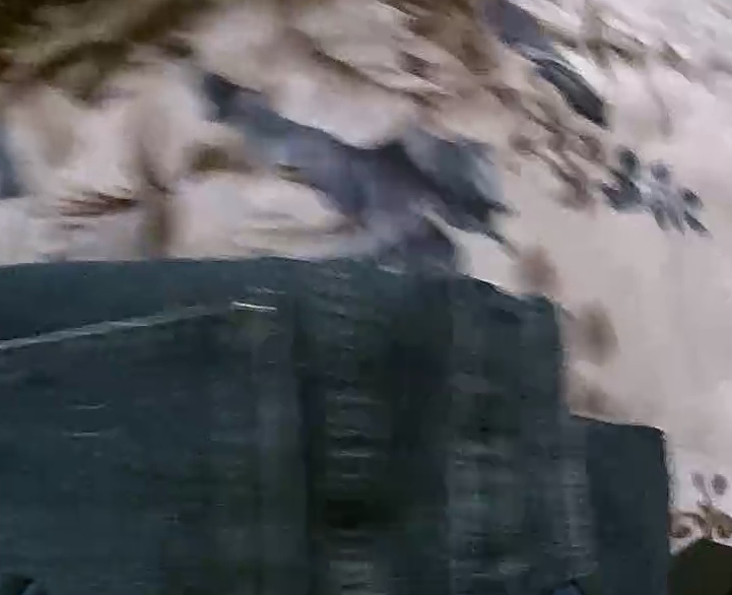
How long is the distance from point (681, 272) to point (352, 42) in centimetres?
21.4

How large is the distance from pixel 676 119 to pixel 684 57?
0.09m

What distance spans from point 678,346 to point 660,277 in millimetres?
38

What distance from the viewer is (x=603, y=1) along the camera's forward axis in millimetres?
412

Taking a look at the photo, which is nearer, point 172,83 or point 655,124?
point 172,83

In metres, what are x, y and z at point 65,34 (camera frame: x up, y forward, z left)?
(0.144, 0.277, 0.150)

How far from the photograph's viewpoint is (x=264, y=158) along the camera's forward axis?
0.27 m

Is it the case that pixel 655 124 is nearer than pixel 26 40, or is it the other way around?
pixel 26 40

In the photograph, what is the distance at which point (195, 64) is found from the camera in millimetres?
284

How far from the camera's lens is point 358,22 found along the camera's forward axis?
1.073ft

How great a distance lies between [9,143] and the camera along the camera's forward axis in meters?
0.24

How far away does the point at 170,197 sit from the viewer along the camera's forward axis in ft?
0.81

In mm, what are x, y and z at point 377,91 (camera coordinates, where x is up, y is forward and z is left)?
(105, 304, -7)

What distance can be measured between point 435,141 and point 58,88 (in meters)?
0.18

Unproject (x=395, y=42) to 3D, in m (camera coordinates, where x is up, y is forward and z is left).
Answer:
(0.143, 0.327, -0.019)

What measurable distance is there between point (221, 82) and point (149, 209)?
8.0 centimetres

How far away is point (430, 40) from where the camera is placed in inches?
13.19

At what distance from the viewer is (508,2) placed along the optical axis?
1.221 feet

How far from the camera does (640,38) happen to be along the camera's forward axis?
0.40 m

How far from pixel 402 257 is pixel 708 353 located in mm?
172

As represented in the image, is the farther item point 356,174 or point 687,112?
point 687,112
